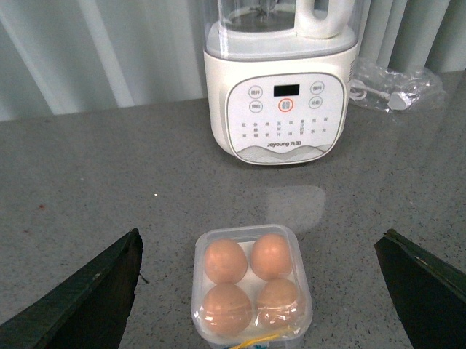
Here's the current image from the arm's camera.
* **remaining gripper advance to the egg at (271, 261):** 109 mm
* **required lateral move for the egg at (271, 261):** Right
